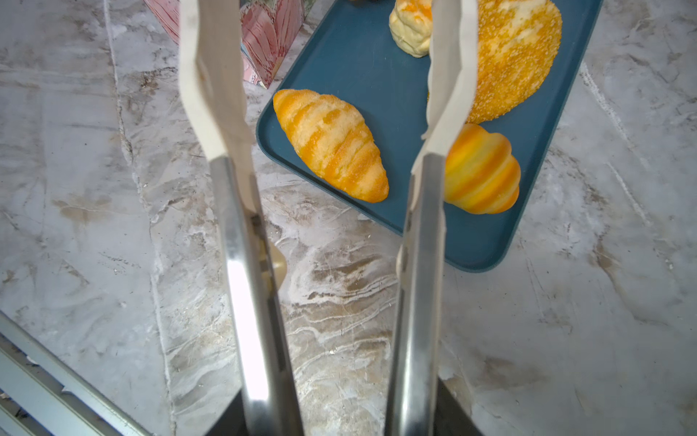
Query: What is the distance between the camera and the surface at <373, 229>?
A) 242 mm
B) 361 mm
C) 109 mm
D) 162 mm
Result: A)
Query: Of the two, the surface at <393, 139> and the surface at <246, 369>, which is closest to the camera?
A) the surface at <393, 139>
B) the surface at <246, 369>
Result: B)
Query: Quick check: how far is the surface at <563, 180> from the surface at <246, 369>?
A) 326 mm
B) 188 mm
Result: A)
